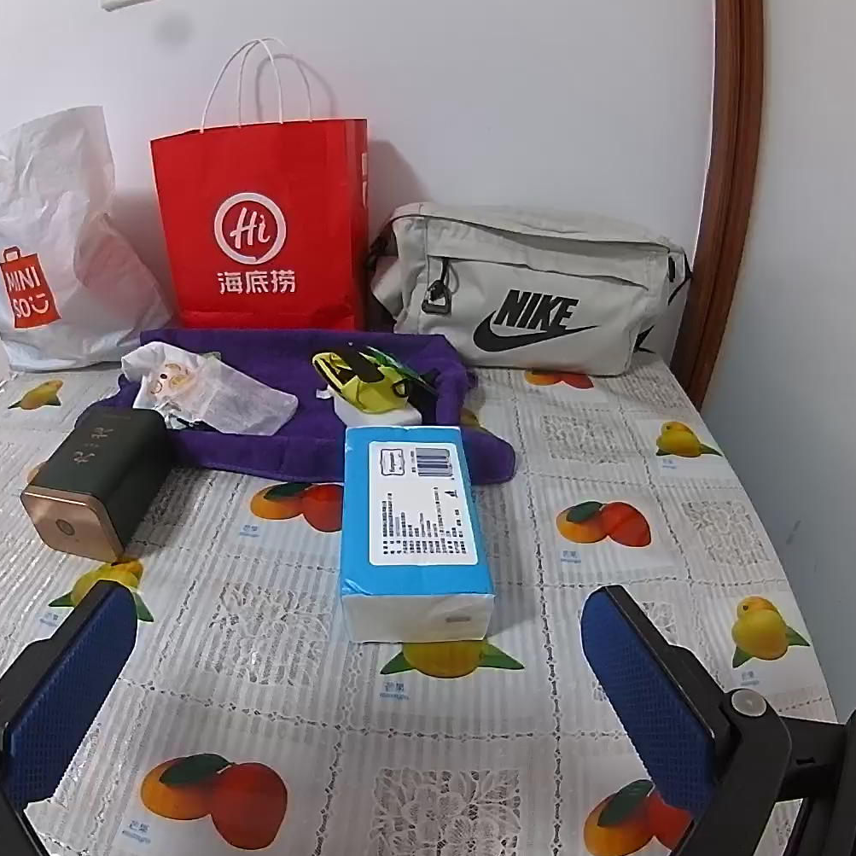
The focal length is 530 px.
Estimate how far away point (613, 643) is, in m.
0.090
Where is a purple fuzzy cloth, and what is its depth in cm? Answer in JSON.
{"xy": [304, 450], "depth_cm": 42.8}
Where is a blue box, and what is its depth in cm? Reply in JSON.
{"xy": [413, 554], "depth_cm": 30.2}
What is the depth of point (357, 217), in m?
0.562
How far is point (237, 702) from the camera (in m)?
0.279
